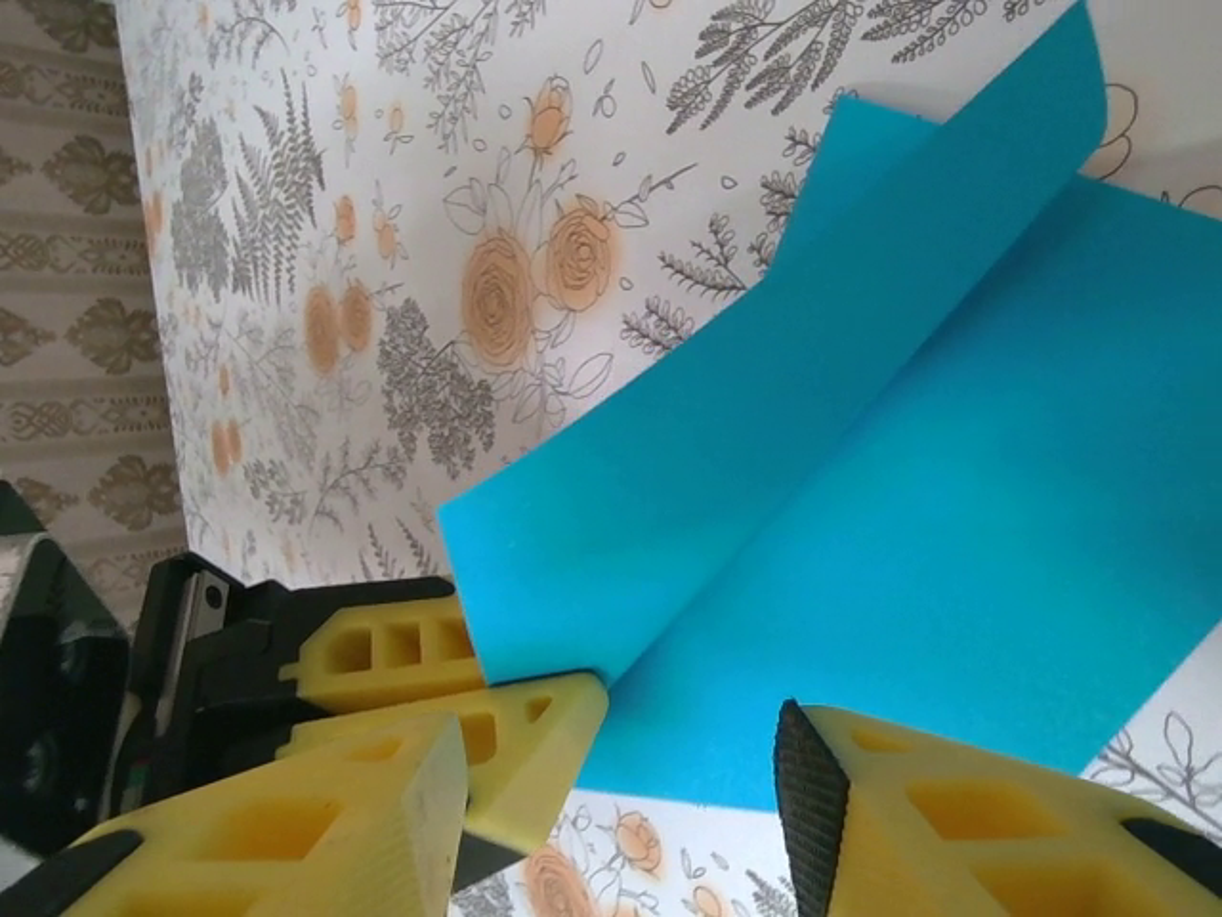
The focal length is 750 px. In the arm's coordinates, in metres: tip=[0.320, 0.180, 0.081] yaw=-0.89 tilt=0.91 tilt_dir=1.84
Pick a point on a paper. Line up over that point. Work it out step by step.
Paper: at (917, 497)
Spot straight below the gripper: (899, 620)
Error right in the picture: about 0.003 m
Error up in the picture: about 0.023 m
Picture right, in the arm's axes = (cos(yaw), sin(yaw)) = (cos(-0.89), sin(-0.89)) = (0.629, -0.777)
Picture up, in the arm's axes = (-sin(yaw), cos(yaw)) = (0.777, 0.629)
Move = error right * picture right + error up * picture up = 0.003 * (0.629, -0.777) + 0.023 * (0.777, 0.629) = (0.020, 0.012) m
Target = tip + move = (0.320, 0.180) + (0.020, 0.012) = (0.340, 0.192) m
Distance to move = sqrt(0.020^2 + 0.012^2) = 0.023 m
Lined up before the move (within 0.02 m)? 0.023 >= 0.02, so no
